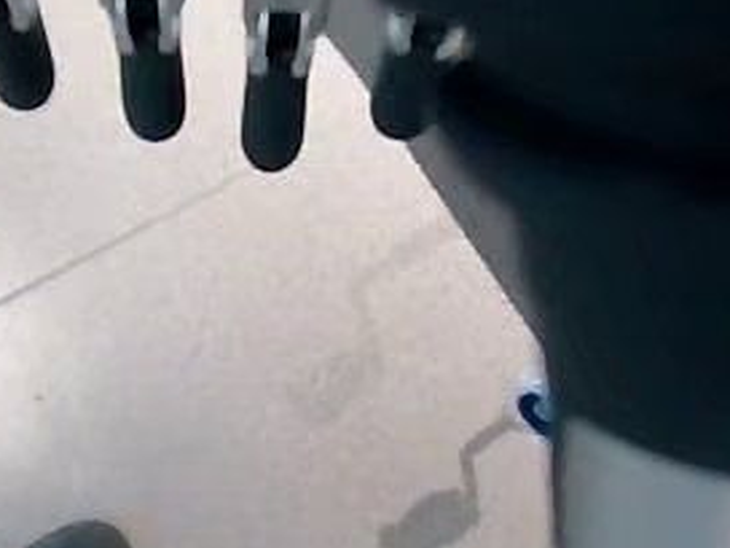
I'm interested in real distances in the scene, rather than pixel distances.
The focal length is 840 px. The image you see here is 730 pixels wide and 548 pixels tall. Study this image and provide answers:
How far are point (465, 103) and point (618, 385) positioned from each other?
1.11 inches

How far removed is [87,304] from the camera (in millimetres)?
635

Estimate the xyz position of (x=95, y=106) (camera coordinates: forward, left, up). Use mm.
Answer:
(703, 224, 139)

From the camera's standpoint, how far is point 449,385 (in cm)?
71.0

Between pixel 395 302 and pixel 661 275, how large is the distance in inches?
25.68

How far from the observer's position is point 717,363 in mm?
74

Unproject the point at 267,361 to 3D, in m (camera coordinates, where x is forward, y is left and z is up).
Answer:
(0.666, 0.078, -0.069)

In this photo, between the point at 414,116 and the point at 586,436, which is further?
the point at 414,116

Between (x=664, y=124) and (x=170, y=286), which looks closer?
(x=664, y=124)

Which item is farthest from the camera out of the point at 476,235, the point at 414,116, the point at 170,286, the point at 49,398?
the point at 476,235

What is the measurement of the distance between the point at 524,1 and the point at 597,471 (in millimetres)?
44

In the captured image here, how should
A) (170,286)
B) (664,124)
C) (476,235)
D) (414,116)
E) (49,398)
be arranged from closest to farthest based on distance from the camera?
(664,124)
(414,116)
(49,398)
(170,286)
(476,235)

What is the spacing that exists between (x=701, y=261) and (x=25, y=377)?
60.1 cm

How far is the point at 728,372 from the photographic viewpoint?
0.074 meters

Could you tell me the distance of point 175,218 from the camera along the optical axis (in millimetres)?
688

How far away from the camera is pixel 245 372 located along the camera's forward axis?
65.7 cm

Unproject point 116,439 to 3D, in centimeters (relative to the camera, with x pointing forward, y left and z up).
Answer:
(60.2, 18.5, -12.2)

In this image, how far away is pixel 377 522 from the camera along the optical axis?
2.113ft

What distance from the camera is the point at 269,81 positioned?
202 millimetres

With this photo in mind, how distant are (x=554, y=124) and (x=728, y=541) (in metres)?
0.041

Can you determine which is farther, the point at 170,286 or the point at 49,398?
the point at 170,286

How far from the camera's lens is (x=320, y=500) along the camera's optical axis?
0.636 meters

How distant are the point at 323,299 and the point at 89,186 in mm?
211
